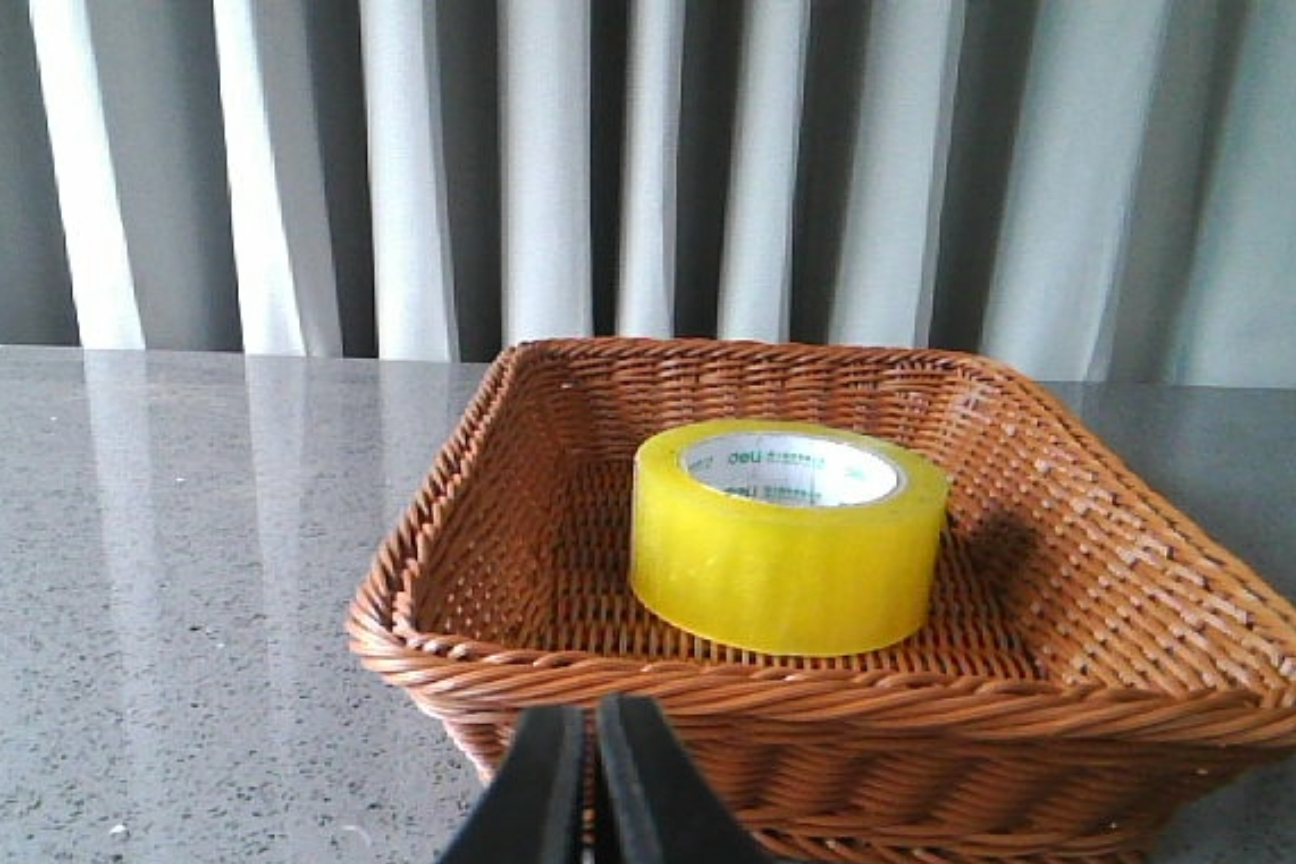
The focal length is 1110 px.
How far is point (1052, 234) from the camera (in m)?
0.735
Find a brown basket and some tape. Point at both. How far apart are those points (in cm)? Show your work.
Brown basket: pixel (1104, 667), depth ≈ 34.4 cm
Tape: pixel (786, 538), depth ≈ 35.9 cm
Offset across the image ≈ 10.2 cm
Depth offset = 35.9 - 34.4 = 1.5 cm
Total distance = √(offset across the image² + depth offset²) = √(10.2² + 1.5²) = 10.3 cm
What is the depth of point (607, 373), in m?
0.550
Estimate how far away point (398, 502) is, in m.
0.528
